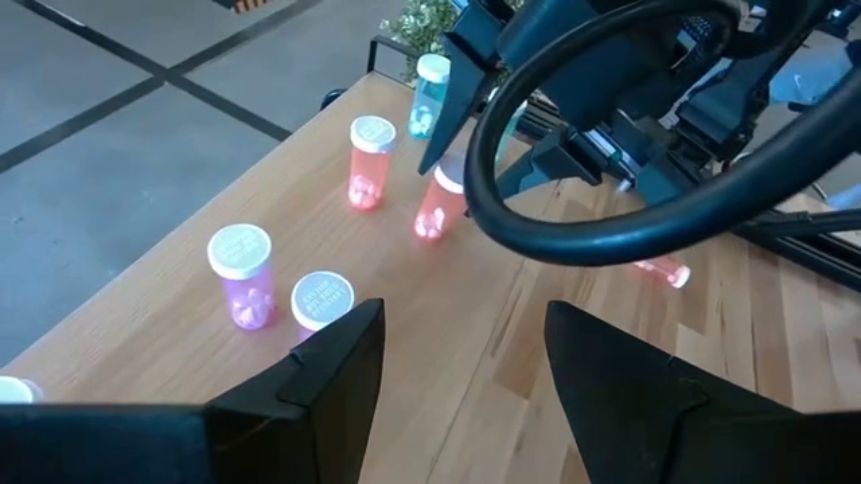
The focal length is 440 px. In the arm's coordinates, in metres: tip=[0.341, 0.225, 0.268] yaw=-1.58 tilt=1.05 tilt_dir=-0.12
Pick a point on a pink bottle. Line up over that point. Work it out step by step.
Pink bottle: pixel (371, 129)
Going straight down, the gripper lands at: (401, 458)
Error right in the image ~ -0.035 m
Error up in the image ~ 0.165 m
Image right, in the arm's axes = (cos(yaw), sin(yaw)) = (cos(-1.58), sin(-1.58)) = (-0.009, -1.000)
Image up, in the arm's axes = (-sin(yaw), cos(yaw)) = (1.000, -0.009)
Move = error right * image right + error up * image up = -0.035 * (-0.009, -1.000) + 0.165 * (1.000, -0.009) = (0.165, 0.034) m
New position = tip + move = (0.341, 0.225) + (0.165, 0.034) = (0.506, 0.259) m
Length of the move = sqrt(0.165**2 + 0.034**2) = 0.168 m
Lined up to begin with (within 0.02 m)? 0.168 >= 0.02, so no
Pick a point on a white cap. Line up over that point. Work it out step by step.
White cap: pixel (240, 244)
Going straight down, the gripper lands at: (401, 458)
Error right in the image ~ -0.085 m
Error up in the image ~ 0.068 m
Image right, in the arm's axes = (cos(yaw), sin(yaw)) = (cos(-1.58), sin(-1.58)) = (-0.009, -1.000)
Image up, in the arm's axes = (-sin(yaw), cos(yaw)) = (1.000, -0.009)
Move = error right * image right + error up * image up = -0.085 * (-0.009, -1.000) + 0.068 * (1.000, -0.009) = (0.069, 0.084) m
New position = tip + move = (0.341, 0.225) + (0.069, 0.084) = (0.410, 0.309) m
Length of the move = sqrt(0.069**2 + 0.084**2) = 0.109 m
Lined up to begin with (within 0.02 m)? 0.109 >= 0.02, so no
